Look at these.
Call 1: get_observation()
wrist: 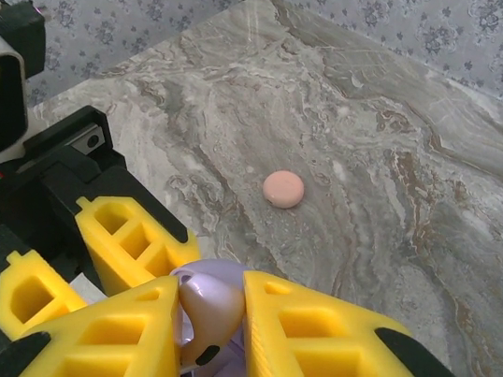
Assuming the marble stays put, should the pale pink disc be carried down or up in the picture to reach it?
up

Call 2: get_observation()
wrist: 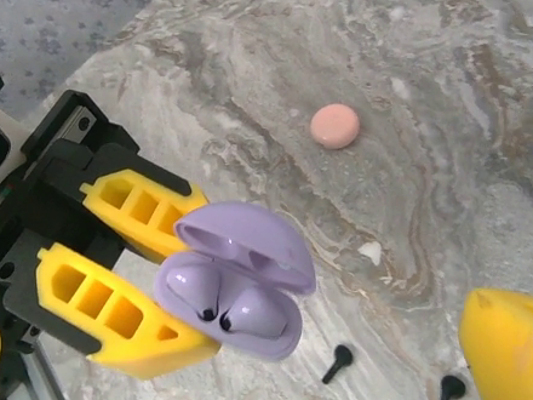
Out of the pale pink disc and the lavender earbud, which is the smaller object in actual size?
lavender earbud

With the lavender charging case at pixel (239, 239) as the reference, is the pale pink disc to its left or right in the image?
right

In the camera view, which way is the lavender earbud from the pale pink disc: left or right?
left

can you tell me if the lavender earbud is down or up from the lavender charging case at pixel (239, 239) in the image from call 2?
down

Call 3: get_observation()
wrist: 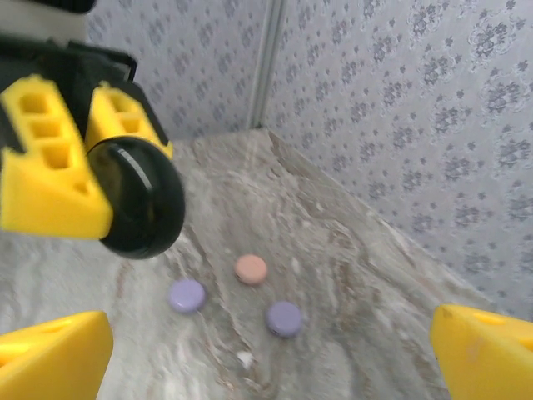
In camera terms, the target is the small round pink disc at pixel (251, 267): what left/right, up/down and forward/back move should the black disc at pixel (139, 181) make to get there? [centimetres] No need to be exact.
right: 2, down: 11, forward: 38

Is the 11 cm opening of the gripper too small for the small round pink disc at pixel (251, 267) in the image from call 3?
nope

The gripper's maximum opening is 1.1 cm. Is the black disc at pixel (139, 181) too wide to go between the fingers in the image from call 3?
yep

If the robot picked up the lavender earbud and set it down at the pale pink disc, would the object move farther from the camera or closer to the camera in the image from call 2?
farther

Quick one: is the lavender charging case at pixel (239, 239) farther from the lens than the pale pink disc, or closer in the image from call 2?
closer

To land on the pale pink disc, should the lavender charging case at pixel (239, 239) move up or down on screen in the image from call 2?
up

